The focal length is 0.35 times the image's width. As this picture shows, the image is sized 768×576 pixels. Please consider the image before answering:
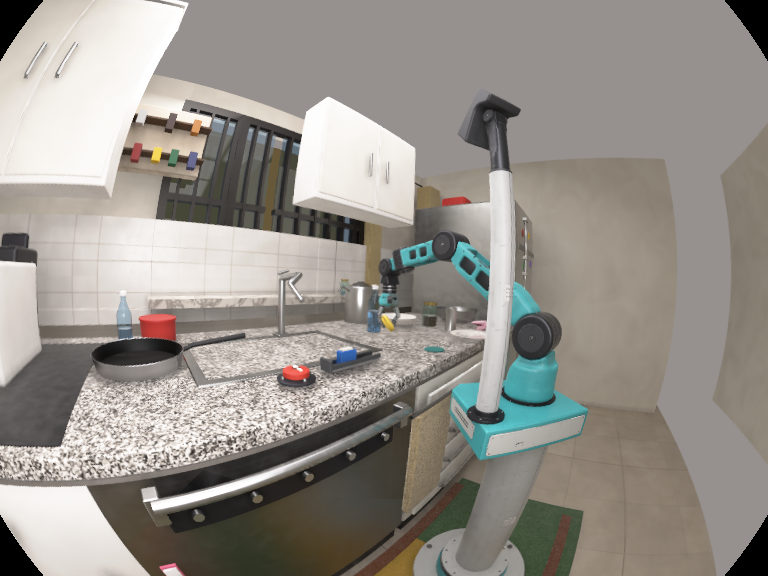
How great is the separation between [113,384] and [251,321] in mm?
1453

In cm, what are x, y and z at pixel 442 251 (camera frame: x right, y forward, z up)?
(18.2, 81.7, 11.3)

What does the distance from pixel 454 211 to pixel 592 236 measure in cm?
150.2

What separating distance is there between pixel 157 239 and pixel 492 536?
2.082m

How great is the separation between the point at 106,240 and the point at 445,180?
347.1 cm

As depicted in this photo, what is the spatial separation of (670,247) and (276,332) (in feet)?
11.046

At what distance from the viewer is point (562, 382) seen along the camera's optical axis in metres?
2.274

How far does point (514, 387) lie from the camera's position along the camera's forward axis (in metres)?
0.598

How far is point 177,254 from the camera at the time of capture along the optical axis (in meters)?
1.272

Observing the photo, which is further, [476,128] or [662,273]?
[662,273]

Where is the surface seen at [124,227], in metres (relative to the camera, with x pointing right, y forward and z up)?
(-1.470, 0.988, 0.343)

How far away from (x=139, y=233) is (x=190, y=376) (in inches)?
44.09

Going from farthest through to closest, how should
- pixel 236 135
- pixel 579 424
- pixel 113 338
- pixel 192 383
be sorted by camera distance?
1. pixel 236 135
2. pixel 113 338
3. pixel 192 383
4. pixel 579 424

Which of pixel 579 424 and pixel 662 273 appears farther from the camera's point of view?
pixel 662 273

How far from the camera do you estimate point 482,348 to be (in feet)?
4.393

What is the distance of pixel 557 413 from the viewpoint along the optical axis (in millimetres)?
498

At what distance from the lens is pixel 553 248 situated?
7.819 feet

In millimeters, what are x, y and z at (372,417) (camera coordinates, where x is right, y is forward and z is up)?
(-32, 696, -364)

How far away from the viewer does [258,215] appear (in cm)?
169.9

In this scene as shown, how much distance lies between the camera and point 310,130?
4.424ft

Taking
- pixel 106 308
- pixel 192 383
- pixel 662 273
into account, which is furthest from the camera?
pixel 662 273

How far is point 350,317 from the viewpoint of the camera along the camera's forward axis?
1.728m

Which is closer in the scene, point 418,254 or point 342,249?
point 418,254
